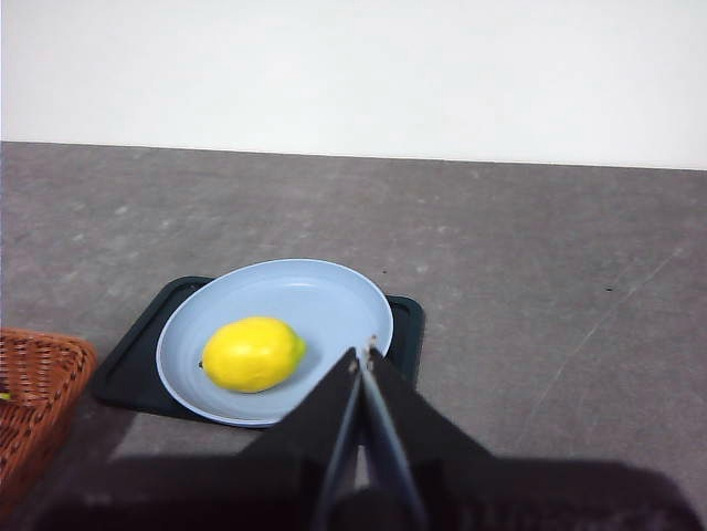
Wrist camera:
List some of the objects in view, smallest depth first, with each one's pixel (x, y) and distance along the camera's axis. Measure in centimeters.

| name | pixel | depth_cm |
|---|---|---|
| yellow lemon | [252, 354] | 37.8 |
| brown wicker basket | [43, 376] | 40.0 |
| black tray | [128, 377] | 43.1 |
| light blue plate | [335, 308] | 47.9 |

